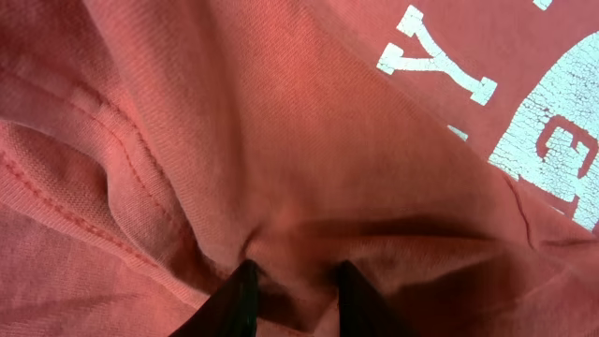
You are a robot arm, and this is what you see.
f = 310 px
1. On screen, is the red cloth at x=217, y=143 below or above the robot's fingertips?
above
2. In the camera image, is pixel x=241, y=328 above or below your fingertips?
below
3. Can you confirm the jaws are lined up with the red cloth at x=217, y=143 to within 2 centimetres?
no
